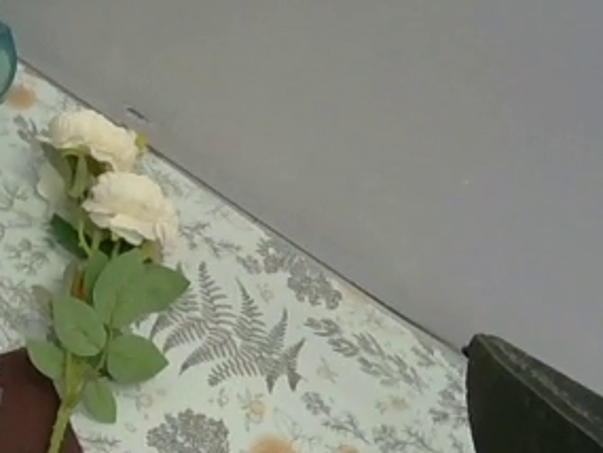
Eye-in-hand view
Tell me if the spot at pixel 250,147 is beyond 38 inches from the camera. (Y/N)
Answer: N
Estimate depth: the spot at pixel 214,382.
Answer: 22.4 inches
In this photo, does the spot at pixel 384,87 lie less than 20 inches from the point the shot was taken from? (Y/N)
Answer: N
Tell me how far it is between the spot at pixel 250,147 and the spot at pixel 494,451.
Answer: 21.7 inches
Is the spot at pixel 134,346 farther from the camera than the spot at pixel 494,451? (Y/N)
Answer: Y
